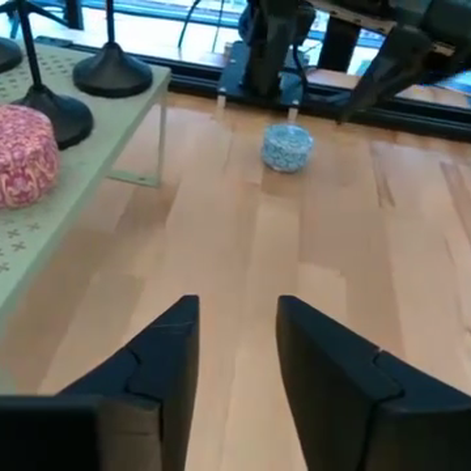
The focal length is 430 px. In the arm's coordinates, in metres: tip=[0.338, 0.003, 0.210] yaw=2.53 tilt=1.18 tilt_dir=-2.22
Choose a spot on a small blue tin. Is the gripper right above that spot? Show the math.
Small blue tin: pixel (287, 147)
Spot straight below the gripper: below the picture
Gap right in the picture ≈ 0.111 m
Gap up in the picture ≈ 0.380 m
Picture right, in the arm's axes = (cos(yaw), sin(yaw)) = (cos(2.53), sin(2.53)) = (-0.819, 0.574)
Picture up, in the arm's axes = (-sin(yaw), cos(yaw)) = (-0.574, -0.819)
Move = gap right × picture right + gap up × picture up = 0.111 × (-0.819, 0.574) + 0.380 × (-0.574, -0.819) = (-0.309, -0.248) m
Goal = tip + move = (0.338, 0.003) + (-0.309, -0.248) = (0.029, -0.245) m
Distance to move = √((-0.309)² + (-0.248)²) = 0.396 m
Lined up (within 0.02 m)? 0.396 ≥ 0.02, so no
